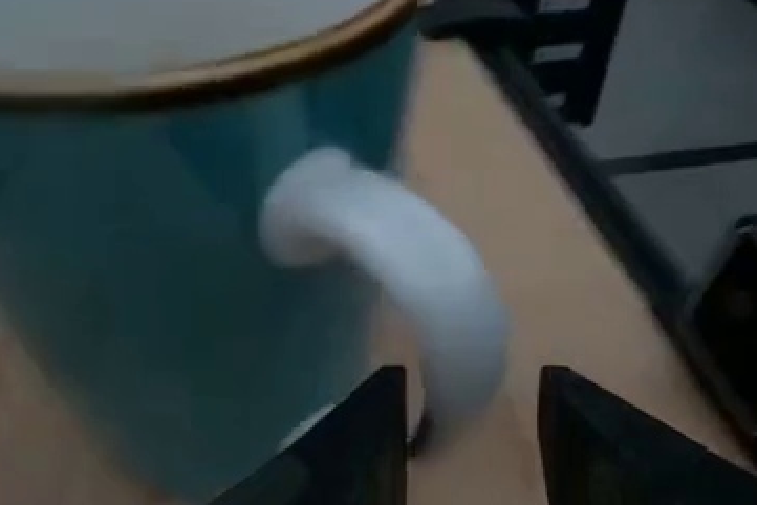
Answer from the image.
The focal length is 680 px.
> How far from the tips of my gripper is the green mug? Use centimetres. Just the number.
7.3
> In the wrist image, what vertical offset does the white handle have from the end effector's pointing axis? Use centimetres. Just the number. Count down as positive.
-3.3
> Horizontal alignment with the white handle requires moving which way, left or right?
left
